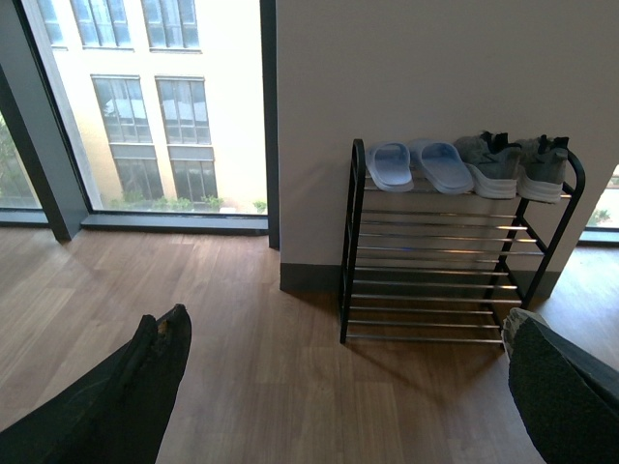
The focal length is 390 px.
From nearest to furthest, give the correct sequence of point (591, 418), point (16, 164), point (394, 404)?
point (591, 418) < point (394, 404) < point (16, 164)

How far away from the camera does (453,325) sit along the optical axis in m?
1.04

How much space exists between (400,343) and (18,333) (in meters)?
1.08

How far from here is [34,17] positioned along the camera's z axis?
1.29 metres

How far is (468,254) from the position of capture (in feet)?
3.72

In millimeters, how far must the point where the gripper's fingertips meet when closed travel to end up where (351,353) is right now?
944

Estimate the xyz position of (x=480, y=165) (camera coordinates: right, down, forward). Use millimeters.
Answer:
(358, -148, 804)

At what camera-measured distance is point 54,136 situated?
143.9 centimetres

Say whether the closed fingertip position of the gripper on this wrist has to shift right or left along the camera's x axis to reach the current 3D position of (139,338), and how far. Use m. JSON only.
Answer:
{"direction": "left", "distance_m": 0.046}

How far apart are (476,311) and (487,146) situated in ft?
1.65

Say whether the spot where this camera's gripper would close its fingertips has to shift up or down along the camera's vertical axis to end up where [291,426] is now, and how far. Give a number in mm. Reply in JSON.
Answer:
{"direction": "down", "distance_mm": 396}

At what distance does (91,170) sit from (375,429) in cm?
146.5

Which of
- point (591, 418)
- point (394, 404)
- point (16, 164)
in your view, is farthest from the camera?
point (16, 164)

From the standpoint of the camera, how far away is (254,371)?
959 mm

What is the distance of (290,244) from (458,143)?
0.54 meters

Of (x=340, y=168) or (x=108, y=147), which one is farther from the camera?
(x=108, y=147)

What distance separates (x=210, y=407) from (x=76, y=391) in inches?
35.75

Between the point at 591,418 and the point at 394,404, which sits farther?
the point at 394,404

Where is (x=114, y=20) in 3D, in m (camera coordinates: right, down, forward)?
(-0.657, -0.728, 1.287)

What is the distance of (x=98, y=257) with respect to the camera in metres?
1.41

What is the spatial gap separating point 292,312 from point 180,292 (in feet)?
1.24

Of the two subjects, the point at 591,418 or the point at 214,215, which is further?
the point at 214,215

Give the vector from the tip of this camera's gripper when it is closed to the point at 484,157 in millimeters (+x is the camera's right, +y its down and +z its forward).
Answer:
(358, -188, 703)

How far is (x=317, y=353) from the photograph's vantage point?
1000mm

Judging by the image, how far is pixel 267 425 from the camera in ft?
2.76

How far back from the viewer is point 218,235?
4.999ft

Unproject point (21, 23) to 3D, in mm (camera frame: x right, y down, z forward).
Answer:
(-956, -708, 1273)
